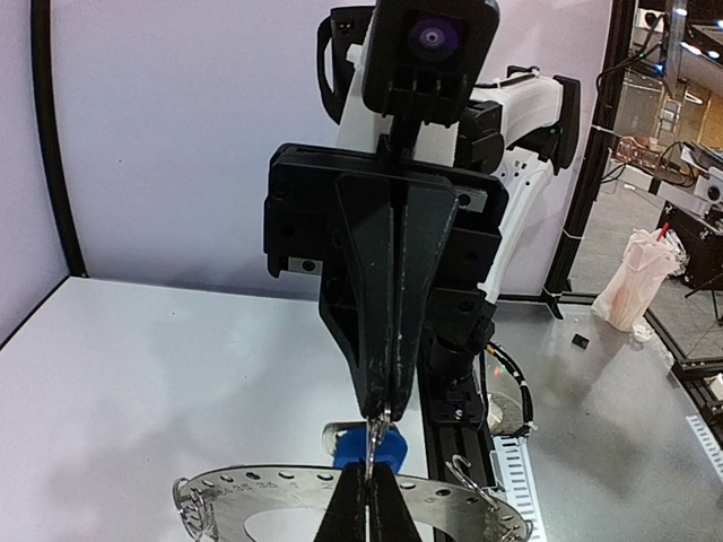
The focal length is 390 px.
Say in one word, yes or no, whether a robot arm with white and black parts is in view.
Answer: Yes
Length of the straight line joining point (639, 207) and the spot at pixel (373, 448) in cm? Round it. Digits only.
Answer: 464
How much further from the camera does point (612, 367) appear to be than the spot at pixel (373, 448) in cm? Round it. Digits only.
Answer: 45
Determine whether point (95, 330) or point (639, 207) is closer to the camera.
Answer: point (95, 330)
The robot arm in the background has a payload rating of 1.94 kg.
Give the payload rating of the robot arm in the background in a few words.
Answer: 1.94 kg
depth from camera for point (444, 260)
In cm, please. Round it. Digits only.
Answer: 17
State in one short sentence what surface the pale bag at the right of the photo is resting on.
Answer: The pale bag is resting on a grey tabletop.
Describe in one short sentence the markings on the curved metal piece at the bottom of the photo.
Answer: The curved metal piece has a row of small holes and printed numbers along it.
